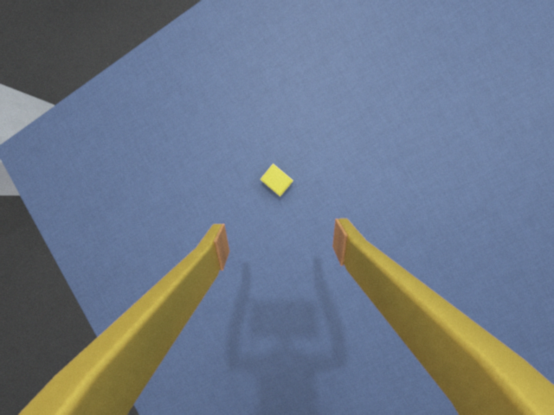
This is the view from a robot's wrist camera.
The estimated depth of the spot at pixel (415, 194) from the camera is 20.0 cm.
The depth of the spot at pixel (401, 149) is 19.9 cm.
The actual distance between the spot at pixel (415, 194) and the block at pixel (276, 180) is close to 14.8 cm.
Looking at the spot at pixel (73, 350) and the spot at pixel (280, 325), what sits nearer the lens is the spot at pixel (280, 325).
The vector from the spot at pixel (354, 122) to the spot at pixel (280, 325) has a length of 24.4 cm.
